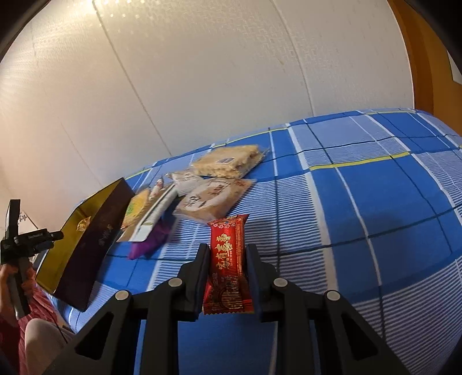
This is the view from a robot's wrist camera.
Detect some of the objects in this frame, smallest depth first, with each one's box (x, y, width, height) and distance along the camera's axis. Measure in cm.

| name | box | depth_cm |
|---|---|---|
| beige snack package | [174, 178, 81, 46] | 19.2 |
| purple snack packet | [127, 219, 43, 41] | 19.7 |
| beige snack package | [191, 145, 75, 34] | 23.1 |
| beige snack package | [167, 169, 37, 28] | 26.5 |
| round pastry in wrapper | [77, 216, 14, 16] | 35.6 |

